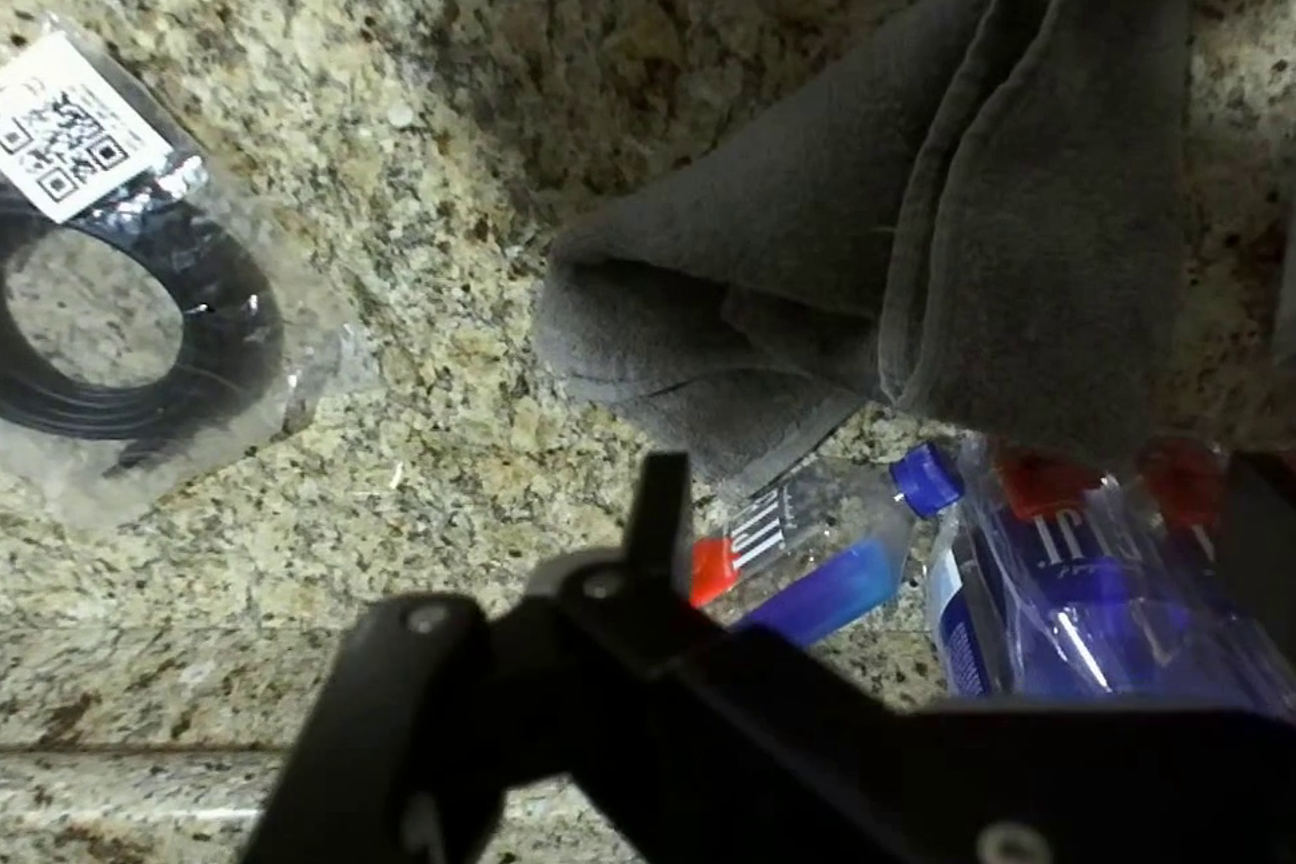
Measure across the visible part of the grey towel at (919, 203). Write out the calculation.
Actual size: about 20.8 cm
Edge pixels: (609, 203), (1185, 203)
Size in the image = 1185 - 609 = 576 px
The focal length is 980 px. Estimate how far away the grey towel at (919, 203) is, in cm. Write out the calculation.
Depth = focal length * actual size / size in the image = 980 * 20.8 / 576 = 35.4 cm
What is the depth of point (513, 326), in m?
0.429
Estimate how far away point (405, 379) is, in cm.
44.1
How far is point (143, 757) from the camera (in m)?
0.442
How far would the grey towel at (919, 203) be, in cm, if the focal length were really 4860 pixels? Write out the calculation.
Depth = focal length * actual size / size in the image = 4860 * 20.8 / 576 = 175.5 cm
